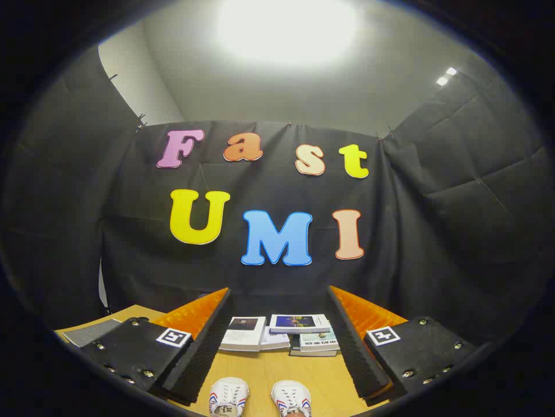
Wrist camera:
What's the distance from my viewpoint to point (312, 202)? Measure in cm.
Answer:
100.7 centimeters
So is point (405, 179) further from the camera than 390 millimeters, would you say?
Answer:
yep
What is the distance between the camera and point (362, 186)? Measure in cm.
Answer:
105.0 centimeters
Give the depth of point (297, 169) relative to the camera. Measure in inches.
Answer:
41.6 inches
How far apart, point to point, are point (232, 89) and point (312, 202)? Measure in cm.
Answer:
225.6 centimeters
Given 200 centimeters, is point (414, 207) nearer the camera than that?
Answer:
yep
